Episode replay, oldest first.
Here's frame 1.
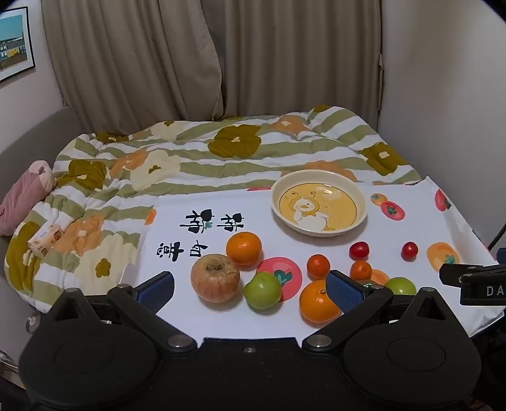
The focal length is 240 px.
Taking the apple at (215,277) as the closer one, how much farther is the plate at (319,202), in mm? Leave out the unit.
174

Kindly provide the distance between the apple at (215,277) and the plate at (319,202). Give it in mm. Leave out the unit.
283

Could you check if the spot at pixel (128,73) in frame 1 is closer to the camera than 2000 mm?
yes

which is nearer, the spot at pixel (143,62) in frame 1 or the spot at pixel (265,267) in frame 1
spot at pixel (265,267) in frame 1

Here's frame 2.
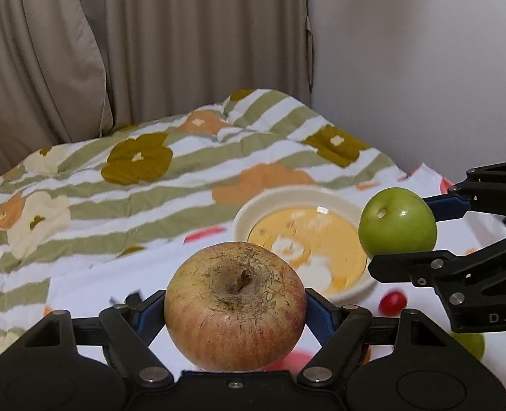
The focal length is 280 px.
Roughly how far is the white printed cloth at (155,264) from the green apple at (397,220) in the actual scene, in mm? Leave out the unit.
300

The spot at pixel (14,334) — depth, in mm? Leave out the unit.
402

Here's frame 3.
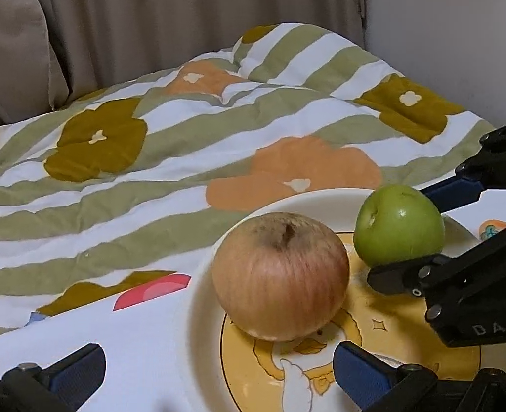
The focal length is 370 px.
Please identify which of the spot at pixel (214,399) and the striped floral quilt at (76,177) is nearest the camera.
spot at pixel (214,399)

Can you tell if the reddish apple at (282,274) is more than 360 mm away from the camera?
no

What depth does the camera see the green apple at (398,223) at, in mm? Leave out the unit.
183

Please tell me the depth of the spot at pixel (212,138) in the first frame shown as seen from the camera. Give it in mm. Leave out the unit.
1140

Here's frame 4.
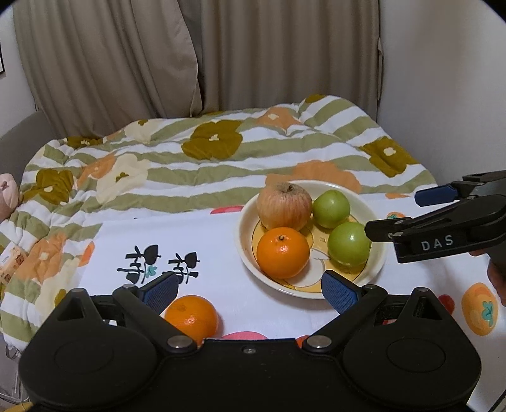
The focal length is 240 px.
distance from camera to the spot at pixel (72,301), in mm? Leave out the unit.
71

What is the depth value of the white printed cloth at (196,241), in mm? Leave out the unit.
339

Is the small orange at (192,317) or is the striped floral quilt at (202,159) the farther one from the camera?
striped floral quilt

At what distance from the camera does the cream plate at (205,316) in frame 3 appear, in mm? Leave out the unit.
204

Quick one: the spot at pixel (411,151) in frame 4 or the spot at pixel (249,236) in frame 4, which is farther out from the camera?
spot at pixel (411,151) in frame 4

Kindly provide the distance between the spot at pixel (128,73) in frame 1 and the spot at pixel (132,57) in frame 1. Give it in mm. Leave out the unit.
110

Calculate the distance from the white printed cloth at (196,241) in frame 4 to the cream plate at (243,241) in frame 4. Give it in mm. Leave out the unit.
82

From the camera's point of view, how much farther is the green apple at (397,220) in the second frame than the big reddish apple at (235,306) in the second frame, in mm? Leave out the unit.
33

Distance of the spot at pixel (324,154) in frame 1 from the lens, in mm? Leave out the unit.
927

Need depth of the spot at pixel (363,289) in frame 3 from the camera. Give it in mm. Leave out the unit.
225

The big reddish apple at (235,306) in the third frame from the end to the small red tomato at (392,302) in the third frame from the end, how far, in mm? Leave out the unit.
239

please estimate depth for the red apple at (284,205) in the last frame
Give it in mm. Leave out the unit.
280

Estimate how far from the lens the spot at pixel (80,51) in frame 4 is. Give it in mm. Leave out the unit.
815

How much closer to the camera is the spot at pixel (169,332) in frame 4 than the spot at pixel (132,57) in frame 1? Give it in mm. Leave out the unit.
970

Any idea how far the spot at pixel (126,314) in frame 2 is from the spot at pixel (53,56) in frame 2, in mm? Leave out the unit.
1174

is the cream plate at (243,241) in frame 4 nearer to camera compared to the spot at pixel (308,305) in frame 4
no

